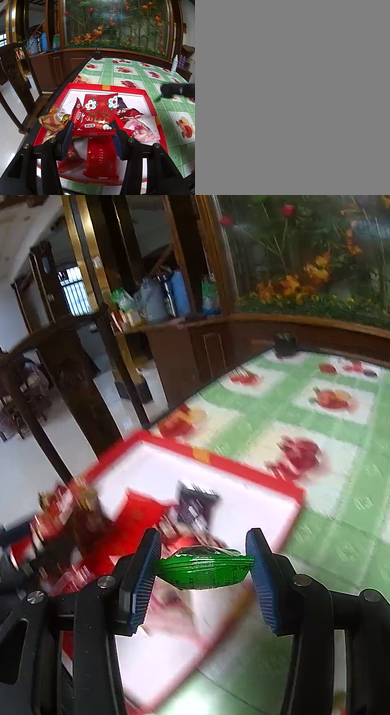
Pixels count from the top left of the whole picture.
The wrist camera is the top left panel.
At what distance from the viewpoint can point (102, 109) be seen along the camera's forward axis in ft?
0.400

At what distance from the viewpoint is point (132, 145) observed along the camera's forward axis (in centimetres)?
6.9

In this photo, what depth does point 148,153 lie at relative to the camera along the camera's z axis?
0.210 ft

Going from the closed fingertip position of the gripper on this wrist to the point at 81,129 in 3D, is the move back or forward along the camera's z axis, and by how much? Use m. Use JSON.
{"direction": "back", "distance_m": 0.027}

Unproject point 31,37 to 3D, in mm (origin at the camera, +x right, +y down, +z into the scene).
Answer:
(-1088, -1026, 1016)

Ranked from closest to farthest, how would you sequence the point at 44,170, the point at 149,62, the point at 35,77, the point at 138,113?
the point at 44,170
the point at 138,113
the point at 35,77
the point at 149,62

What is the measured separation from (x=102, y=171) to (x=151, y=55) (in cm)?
159.3

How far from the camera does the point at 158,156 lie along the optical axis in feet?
0.170

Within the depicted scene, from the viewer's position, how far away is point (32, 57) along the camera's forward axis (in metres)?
1.173

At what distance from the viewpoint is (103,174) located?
0.113 meters

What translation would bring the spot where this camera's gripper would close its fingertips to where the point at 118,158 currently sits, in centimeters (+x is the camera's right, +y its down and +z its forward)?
(4.9, 7.8, 1.4)

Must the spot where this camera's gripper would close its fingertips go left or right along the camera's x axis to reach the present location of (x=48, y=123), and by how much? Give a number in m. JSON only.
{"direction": "left", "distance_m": 0.083}

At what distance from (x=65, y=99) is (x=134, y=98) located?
0.723ft

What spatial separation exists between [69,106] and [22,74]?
201.5 cm

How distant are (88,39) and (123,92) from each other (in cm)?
124.9

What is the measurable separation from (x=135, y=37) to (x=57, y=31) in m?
1.247

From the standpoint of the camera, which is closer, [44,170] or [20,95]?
[44,170]

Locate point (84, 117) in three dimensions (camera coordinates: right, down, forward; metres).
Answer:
(-0.017, 0.026, 0.118)

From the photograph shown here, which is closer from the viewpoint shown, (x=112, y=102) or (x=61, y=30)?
(x=112, y=102)

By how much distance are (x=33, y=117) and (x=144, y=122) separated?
63.0 cm

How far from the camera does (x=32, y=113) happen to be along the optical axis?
0.529 m

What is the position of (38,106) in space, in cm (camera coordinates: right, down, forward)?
(-44.2, 6.7, 59.8)

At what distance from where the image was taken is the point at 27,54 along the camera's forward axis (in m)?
0.482

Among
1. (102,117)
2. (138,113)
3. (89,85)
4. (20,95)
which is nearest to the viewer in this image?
(102,117)

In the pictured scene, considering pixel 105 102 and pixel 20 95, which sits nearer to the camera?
pixel 105 102

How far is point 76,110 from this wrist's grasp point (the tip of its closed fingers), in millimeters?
28

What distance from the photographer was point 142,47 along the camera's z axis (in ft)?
3.902
